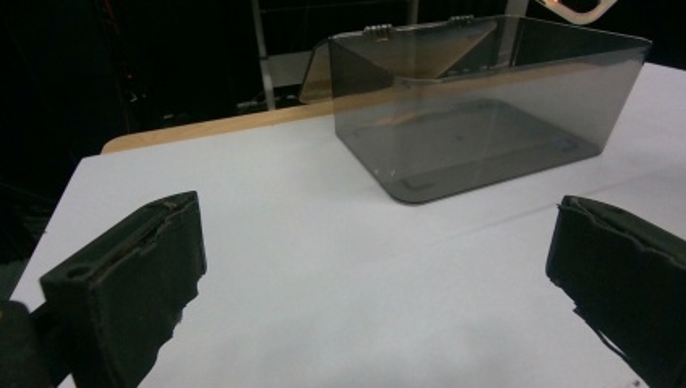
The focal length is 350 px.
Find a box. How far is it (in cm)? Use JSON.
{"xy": [486, 104], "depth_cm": 24.3}
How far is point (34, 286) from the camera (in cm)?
22.0
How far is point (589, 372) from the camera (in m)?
0.164
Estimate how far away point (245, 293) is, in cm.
21.0
